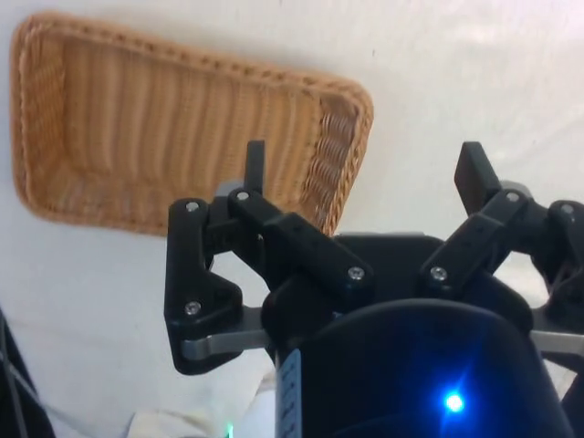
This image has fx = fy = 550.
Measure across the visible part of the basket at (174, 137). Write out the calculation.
True span ≈ 29.8 cm
Edges: (10, 107), (356, 175)
Span in pixels = √((356 − 10)² + (175 − 107)²) = 353 px
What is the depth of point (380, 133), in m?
0.563
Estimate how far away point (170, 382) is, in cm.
79.1
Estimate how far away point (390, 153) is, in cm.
57.9
